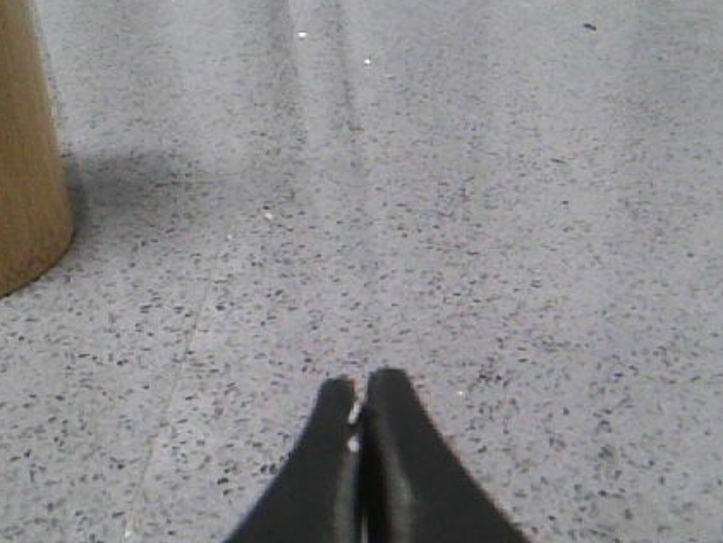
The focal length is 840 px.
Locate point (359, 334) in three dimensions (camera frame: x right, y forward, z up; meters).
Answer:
(0.000, 0.242, -0.018)

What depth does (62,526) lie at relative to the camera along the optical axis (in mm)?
188

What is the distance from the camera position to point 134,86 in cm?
40.1

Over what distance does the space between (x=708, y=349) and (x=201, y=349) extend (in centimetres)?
13.9

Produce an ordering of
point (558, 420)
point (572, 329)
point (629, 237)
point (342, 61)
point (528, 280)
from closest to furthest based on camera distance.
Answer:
1. point (558, 420)
2. point (572, 329)
3. point (528, 280)
4. point (629, 237)
5. point (342, 61)

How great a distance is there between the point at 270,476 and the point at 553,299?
103mm

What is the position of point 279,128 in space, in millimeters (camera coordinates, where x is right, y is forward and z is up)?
(-35, 360, 62)

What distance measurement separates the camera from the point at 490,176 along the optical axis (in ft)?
1.049

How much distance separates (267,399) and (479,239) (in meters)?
0.099

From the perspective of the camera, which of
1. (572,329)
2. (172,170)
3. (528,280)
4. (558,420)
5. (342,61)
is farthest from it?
(342,61)

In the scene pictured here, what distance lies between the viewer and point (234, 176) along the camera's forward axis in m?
0.322

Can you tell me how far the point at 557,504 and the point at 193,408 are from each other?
91 mm

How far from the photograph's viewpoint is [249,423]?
0.698ft

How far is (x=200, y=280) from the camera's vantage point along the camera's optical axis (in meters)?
0.264

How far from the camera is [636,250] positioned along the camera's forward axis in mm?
276

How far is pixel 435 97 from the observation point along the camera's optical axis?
0.387 metres

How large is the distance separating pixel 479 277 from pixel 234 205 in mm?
95

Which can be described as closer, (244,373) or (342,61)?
(244,373)

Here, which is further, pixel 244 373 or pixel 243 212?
pixel 243 212

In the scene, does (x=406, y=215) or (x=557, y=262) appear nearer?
(x=557, y=262)

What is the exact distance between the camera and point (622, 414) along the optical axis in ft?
0.702

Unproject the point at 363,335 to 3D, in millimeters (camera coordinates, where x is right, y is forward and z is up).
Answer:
(0, 241, -18)

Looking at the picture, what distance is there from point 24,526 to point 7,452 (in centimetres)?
2.4
